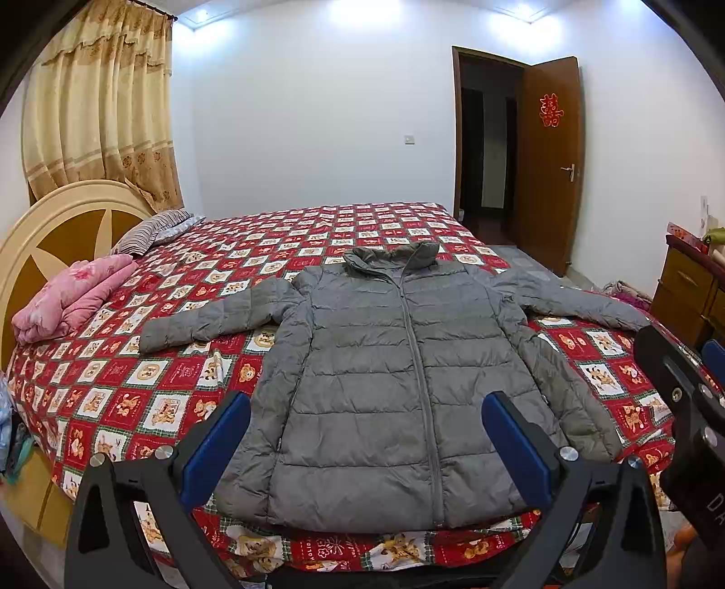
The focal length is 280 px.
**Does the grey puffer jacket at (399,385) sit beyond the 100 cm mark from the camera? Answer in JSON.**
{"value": false}

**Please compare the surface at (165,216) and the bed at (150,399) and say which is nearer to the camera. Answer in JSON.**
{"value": "bed at (150,399)"}

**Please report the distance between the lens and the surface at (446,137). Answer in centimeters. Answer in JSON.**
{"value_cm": 218.9}

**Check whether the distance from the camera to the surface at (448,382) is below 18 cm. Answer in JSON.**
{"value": false}

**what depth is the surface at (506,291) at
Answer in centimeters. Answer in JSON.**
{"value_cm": 59.2}

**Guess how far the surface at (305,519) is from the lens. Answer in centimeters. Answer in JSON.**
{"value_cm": 24.2}

